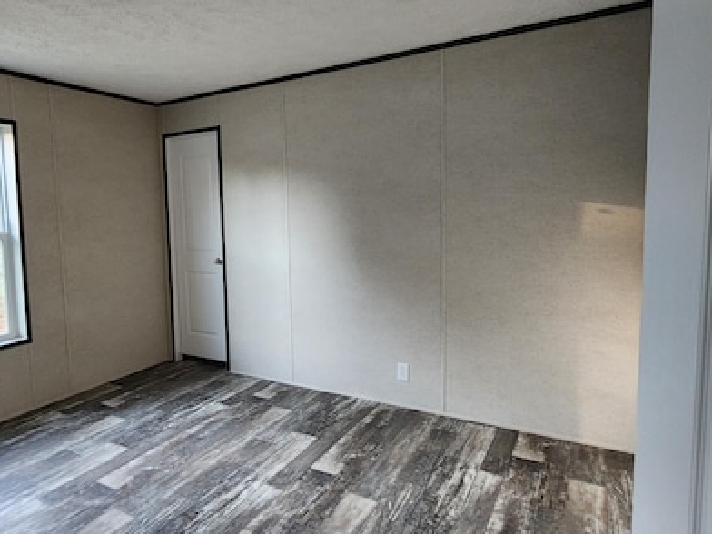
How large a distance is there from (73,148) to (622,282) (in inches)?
149

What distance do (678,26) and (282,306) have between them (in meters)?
3.43

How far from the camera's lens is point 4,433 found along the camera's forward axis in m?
2.87

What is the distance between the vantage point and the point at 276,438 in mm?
2981

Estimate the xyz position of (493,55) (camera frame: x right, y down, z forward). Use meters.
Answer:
(0.79, -1.27, 3.02)

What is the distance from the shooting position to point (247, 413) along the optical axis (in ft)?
10.9

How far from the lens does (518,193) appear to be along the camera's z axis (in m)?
3.05

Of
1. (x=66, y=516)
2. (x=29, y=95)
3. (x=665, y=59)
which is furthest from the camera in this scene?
(x=29, y=95)

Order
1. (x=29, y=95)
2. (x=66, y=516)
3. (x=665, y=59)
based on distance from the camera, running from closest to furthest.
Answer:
(x=665, y=59) < (x=66, y=516) < (x=29, y=95)

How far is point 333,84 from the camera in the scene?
11.3 feet

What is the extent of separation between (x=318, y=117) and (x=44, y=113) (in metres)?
2.03

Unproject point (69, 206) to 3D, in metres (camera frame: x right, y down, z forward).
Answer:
(-2.23, -0.47, 3.42)

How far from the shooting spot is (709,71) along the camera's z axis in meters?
0.58

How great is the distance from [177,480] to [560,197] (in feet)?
8.69

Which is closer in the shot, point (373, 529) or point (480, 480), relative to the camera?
point (373, 529)

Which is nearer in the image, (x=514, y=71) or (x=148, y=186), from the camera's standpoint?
(x=514, y=71)

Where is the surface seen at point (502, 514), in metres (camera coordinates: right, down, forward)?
(0.64, 1.14, 2.38)

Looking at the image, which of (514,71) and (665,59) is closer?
(665,59)

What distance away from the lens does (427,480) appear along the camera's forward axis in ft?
8.62

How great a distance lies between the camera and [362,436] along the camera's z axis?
306 cm

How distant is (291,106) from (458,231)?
5.12 ft

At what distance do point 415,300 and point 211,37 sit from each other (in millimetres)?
2093

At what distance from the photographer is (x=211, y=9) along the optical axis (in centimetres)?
230
